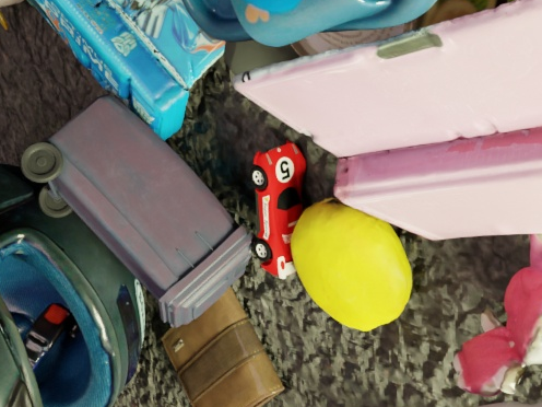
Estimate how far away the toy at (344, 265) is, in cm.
66.2
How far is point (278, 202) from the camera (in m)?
0.682
